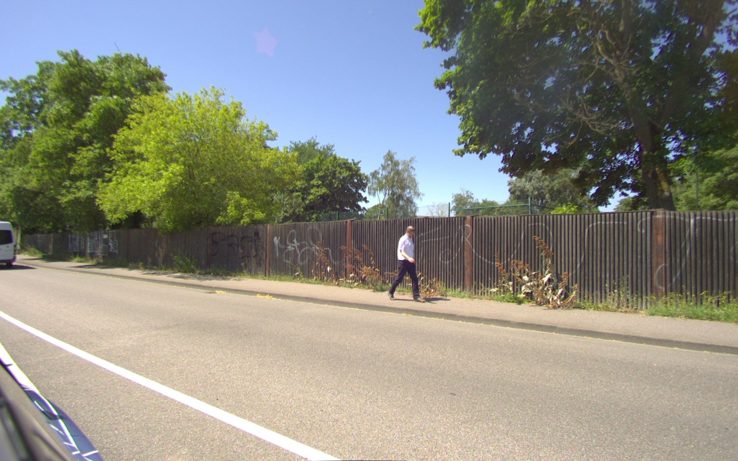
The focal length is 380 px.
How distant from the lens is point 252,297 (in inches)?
443

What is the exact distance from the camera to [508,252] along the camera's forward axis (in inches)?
374

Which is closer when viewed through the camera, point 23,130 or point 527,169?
point 527,169

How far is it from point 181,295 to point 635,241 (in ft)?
38.3

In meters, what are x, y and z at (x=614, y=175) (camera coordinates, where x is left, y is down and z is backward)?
(-11.79, -2.45, -18.03)

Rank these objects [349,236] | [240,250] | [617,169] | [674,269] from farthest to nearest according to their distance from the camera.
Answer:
1. [617,169]
2. [240,250]
3. [349,236]
4. [674,269]

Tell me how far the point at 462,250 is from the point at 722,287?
5085mm

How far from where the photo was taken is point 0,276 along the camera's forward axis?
1789cm

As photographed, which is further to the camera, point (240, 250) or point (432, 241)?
point (240, 250)

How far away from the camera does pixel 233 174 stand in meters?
16.4

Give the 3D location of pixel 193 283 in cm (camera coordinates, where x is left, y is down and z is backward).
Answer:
(612, 190, -1380)

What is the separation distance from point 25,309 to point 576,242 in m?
12.6

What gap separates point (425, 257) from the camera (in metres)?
10.8

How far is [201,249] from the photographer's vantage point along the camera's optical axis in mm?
17430

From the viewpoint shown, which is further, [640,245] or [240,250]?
[240,250]

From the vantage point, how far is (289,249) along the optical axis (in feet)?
46.0

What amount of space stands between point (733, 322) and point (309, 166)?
204 feet

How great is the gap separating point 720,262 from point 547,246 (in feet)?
9.65

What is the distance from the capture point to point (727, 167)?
458 inches

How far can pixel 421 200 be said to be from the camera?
7932 centimetres

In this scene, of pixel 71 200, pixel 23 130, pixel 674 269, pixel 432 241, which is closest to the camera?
pixel 674 269

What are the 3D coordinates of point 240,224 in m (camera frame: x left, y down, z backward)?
(5.02, -0.18, -15.69)

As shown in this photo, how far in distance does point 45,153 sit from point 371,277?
20.0m
